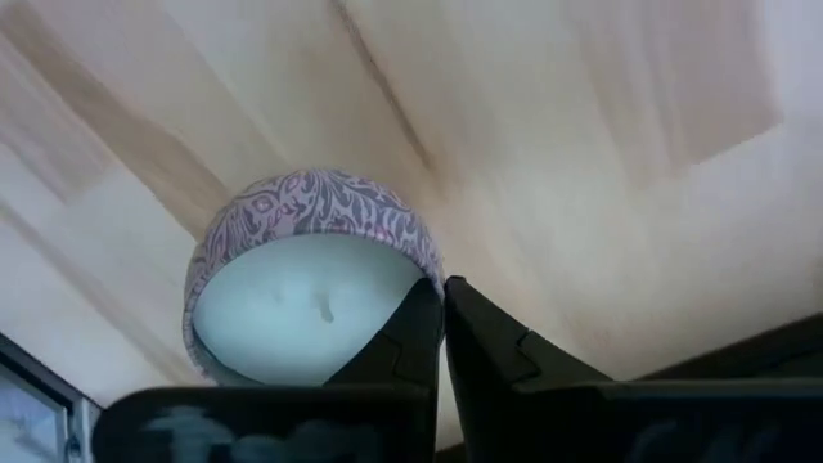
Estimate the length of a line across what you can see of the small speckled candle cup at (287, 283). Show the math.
Physical size ≈ 6.4 cm
Edges: (190, 356), (399, 201)
Size in pixels = √((399 - 190)² + (356 - 201)²) = 260 px
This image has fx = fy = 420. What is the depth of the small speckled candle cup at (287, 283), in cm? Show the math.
Distance = focal length · physical size / size in pixels = 420 · 6.4 / 260 = 10.3 cm
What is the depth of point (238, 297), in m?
0.104
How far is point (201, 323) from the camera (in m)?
0.102
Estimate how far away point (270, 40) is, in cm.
11.5
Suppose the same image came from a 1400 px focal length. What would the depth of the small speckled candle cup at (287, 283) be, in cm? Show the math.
Distance = focal length · physical size / size in pixels = 1400 · 6.4 / 260 = 34.5 cm
